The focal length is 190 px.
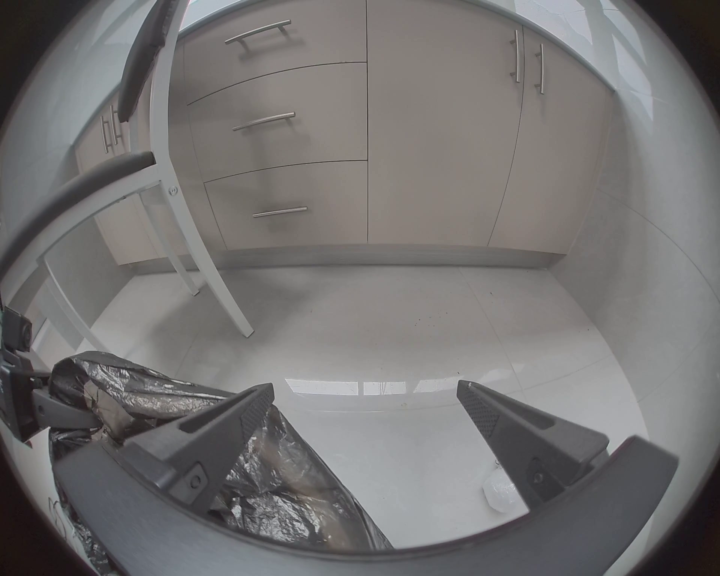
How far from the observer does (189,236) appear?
257mm

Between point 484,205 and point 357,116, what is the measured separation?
393 mm

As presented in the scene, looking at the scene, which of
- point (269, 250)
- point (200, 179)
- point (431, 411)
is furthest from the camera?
point (269, 250)

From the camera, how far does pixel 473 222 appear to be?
0.491m

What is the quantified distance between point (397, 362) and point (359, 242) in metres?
0.335

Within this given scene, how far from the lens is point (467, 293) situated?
0.546 meters

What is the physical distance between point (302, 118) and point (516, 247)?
717 mm

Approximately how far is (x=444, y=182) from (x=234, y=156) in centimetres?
53.0

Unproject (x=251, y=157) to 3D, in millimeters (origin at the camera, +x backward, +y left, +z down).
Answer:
(-380, 267, -318)

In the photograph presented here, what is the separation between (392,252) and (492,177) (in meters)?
0.369

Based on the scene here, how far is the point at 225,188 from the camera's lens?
0.424 metres

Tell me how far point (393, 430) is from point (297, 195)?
553mm

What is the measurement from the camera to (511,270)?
0.641 meters

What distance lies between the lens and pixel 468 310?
49.5 centimetres

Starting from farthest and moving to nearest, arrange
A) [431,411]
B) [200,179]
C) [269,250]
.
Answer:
[269,250] → [200,179] → [431,411]

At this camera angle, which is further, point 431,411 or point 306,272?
point 306,272

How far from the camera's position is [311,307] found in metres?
0.512

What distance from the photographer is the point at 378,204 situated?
1.542 feet

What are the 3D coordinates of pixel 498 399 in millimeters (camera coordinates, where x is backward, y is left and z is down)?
(-62, -56, 45)

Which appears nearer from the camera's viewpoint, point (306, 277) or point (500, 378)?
point (500, 378)

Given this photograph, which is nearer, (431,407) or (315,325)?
(431,407)

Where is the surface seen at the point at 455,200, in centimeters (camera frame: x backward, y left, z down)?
(-45.3, -25.0, -23.0)

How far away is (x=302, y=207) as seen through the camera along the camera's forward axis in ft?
1.481
